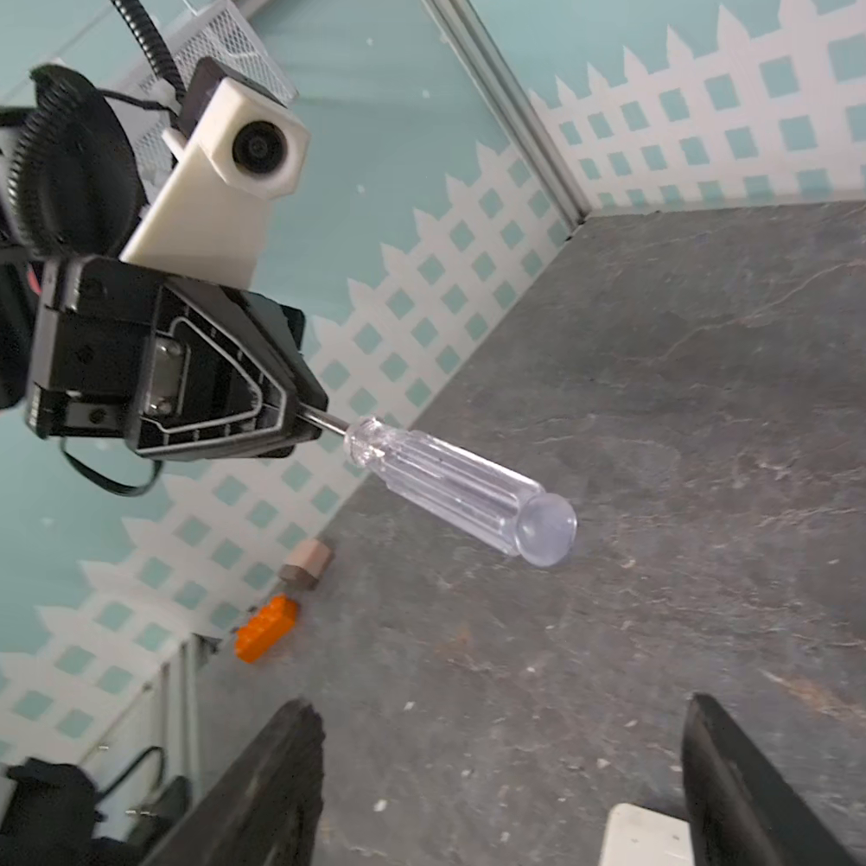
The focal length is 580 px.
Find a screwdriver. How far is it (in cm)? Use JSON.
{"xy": [495, 504], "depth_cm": 13.5}
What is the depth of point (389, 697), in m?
0.444
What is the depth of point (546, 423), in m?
0.536
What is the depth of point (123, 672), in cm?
69.4
